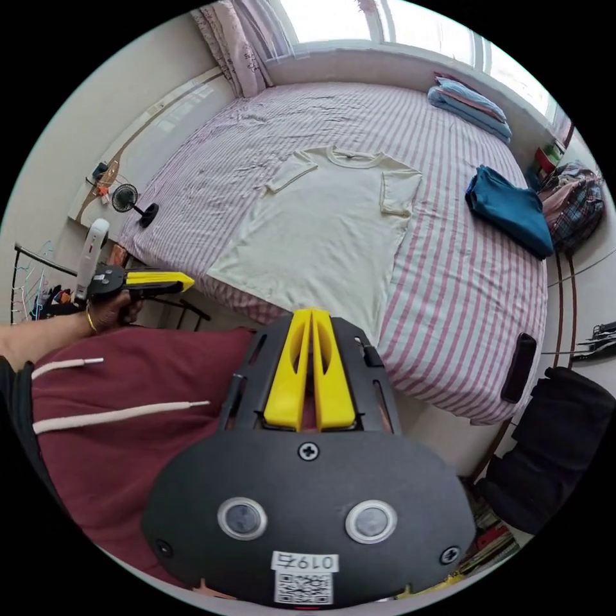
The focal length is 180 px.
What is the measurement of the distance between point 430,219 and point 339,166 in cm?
43.3

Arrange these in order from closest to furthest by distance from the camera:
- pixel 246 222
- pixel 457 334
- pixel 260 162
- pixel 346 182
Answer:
pixel 457 334 → pixel 346 182 → pixel 246 222 → pixel 260 162

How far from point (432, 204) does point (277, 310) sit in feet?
2.209

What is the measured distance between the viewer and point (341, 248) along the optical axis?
54.6cm

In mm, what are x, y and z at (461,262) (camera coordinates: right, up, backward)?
(483, 161, -440)

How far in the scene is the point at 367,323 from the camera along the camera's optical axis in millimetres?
477

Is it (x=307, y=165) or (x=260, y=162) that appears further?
(x=260, y=162)

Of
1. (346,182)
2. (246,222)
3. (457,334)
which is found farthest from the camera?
(246,222)

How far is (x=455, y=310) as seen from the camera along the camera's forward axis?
1.390 feet

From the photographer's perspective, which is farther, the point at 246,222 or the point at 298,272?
the point at 246,222

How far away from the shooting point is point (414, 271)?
481mm

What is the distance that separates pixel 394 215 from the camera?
0.520 metres

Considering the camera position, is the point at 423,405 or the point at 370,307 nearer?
the point at 370,307

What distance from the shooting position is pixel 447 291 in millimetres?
441

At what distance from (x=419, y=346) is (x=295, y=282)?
40.8cm

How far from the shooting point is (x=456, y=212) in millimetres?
468

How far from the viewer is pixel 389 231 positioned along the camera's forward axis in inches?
20.28

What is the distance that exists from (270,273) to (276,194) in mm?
364

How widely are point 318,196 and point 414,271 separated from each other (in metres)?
0.438

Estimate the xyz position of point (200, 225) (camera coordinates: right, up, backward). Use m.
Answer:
(-0.551, 0.436, -0.744)

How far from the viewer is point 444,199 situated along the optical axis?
0.486 m

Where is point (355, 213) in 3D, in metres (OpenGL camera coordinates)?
(0.155, 0.340, -0.556)

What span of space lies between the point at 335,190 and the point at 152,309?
1970 mm
